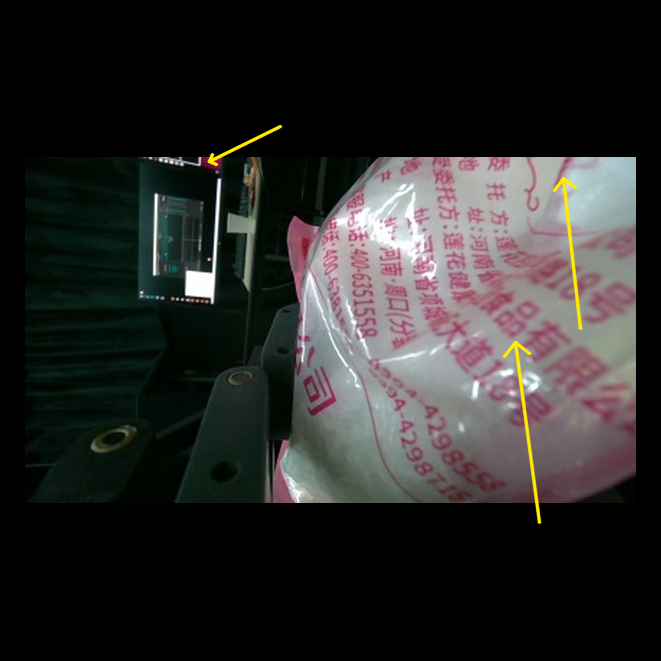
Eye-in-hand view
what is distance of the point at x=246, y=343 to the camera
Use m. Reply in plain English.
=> Looking through the camera, the point at x=246, y=343 is about 1.17m away.
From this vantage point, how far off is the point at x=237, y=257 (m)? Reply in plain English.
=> In this image, the depth of the point at x=237, y=257 is roughly 1.46m.
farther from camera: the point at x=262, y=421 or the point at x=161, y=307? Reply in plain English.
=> In this photo, of the point at x=262, y=421 and the point at x=161, y=307, the more distant one is the point at x=161, y=307.
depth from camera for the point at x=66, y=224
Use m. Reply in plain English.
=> The point at x=66, y=224 lies at roughly 1.48m from the camera.
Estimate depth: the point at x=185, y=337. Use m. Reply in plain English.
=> Looking through the camera, the point at x=185, y=337 is about 1.63m away.
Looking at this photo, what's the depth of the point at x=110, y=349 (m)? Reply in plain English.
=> The camera is separated from the point at x=110, y=349 by 1.64m.
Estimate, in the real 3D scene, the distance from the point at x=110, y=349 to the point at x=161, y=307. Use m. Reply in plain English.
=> The Euclidean distance from the point at x=110, y=349 to the point at x=161, y=307 measures 0.42m.
